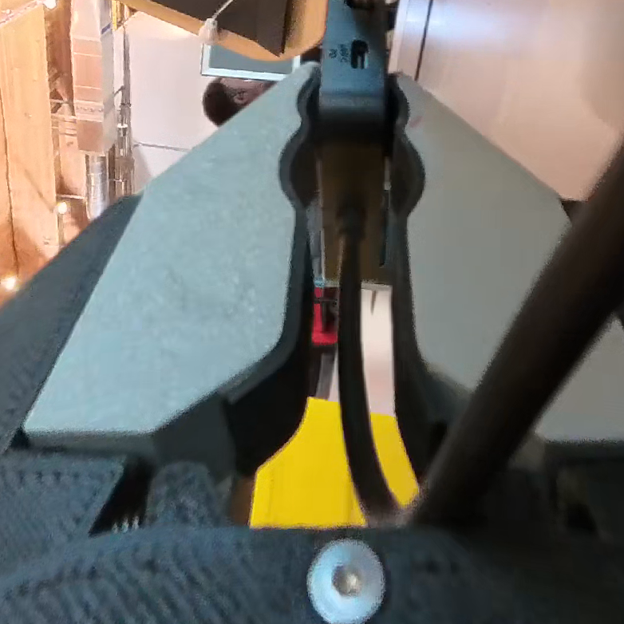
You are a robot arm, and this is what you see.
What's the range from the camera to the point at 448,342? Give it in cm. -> 7.6 centimetres.
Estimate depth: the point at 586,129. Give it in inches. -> 6.8 inches.
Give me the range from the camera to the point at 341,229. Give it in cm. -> 13.6 centimetres.
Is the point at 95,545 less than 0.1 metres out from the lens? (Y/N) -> Y.
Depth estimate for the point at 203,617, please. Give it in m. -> 0.057 metres.
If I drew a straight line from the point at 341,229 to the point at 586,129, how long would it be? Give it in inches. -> 3.5 inches.
